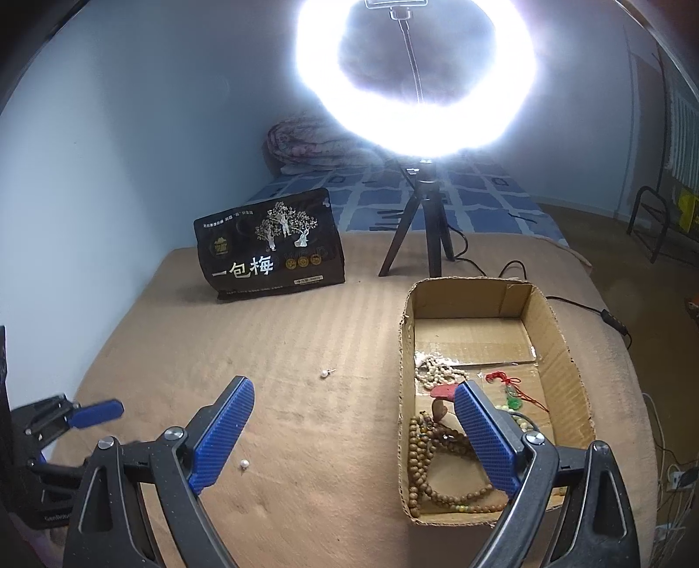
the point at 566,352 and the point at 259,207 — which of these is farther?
the point at 259,207

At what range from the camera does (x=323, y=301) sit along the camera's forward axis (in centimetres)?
41.6

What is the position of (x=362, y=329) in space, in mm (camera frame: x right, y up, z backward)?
(15, -35, -363)

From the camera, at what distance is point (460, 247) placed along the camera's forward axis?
0.476 m

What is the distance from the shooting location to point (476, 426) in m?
0.084

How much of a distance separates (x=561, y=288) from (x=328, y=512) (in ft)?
1.546

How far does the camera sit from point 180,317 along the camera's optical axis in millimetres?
438

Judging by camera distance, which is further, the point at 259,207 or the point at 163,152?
the point at 163,152

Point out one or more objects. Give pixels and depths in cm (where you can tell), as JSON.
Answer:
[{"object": "wooden bead strand", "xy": [424, 463]}, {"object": "pale bead strand", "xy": [437, 371]}, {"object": "blue checked sheet", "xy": [480, 192], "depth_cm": 70.2}]

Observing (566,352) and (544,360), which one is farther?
(544,360)

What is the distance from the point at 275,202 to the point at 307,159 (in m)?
0.791

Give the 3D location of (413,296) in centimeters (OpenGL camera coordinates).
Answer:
(7.5, 0.9, -32.2)

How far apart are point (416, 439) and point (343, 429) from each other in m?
0.086

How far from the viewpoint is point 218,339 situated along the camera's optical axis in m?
0.385

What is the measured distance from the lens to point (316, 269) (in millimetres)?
417

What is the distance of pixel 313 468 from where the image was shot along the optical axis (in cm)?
23.2

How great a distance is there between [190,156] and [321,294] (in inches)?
26.12

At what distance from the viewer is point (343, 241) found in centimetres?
54.0
